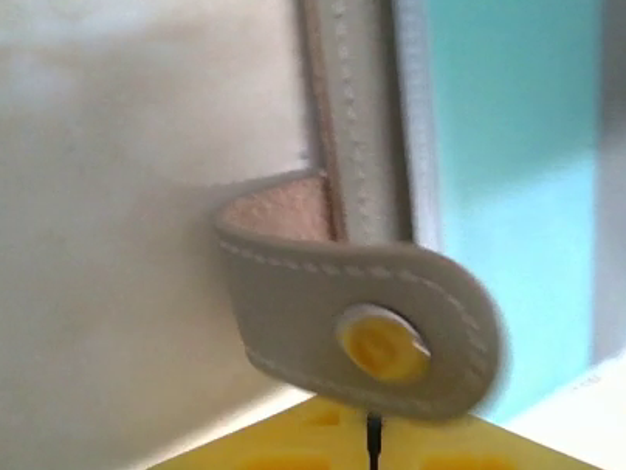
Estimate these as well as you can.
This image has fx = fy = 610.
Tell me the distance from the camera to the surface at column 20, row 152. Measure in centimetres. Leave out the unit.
7.5
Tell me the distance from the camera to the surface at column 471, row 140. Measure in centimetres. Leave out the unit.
9.1
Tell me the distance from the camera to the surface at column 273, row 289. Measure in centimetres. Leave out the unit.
7.7
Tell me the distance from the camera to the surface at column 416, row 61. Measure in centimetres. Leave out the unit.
8.2
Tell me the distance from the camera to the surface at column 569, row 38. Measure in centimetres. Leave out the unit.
9.2
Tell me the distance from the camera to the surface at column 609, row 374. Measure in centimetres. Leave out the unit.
14.4
